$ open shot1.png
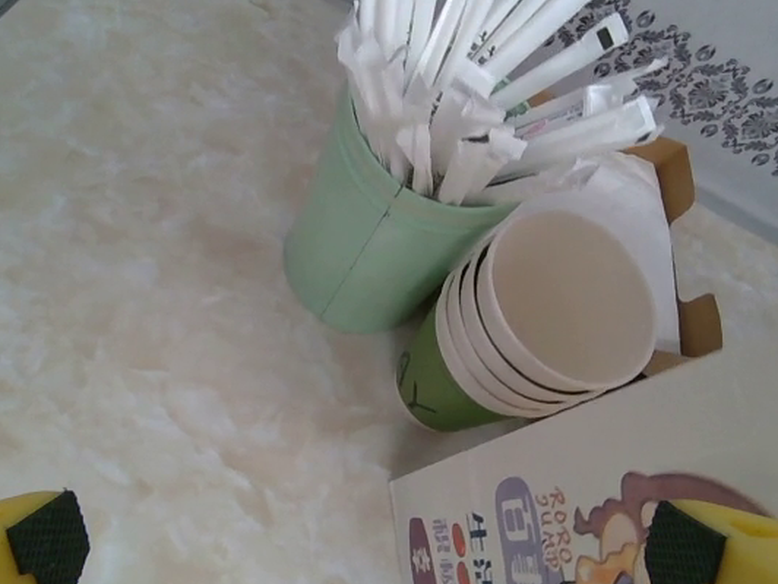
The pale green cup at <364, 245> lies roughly 216 mm from the fingertips.
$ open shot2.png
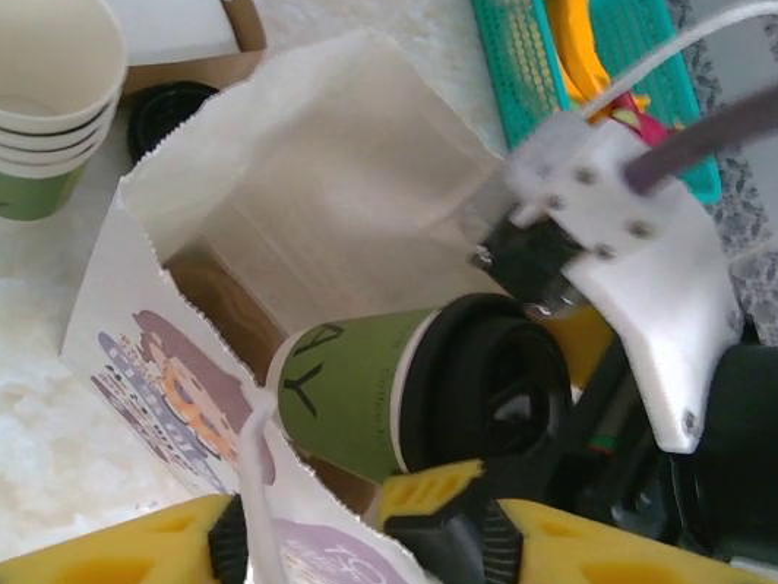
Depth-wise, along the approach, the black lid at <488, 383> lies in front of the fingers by 94 mm.
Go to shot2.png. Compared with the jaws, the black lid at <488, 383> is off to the right.
